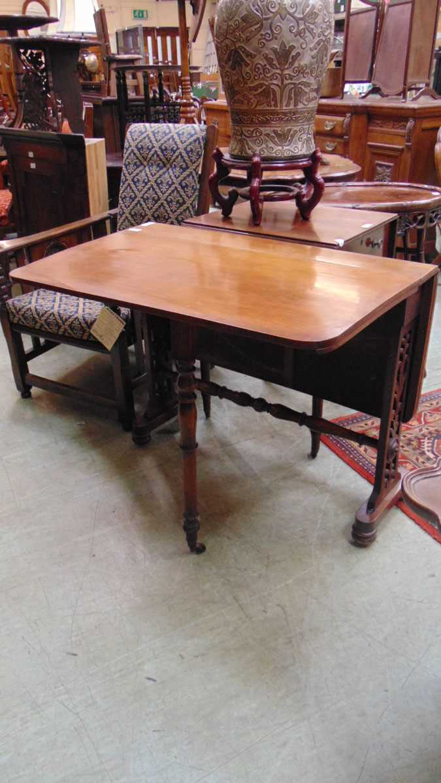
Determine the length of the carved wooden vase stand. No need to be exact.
0.3 m
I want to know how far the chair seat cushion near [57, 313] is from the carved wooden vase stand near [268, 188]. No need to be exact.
0.8 m
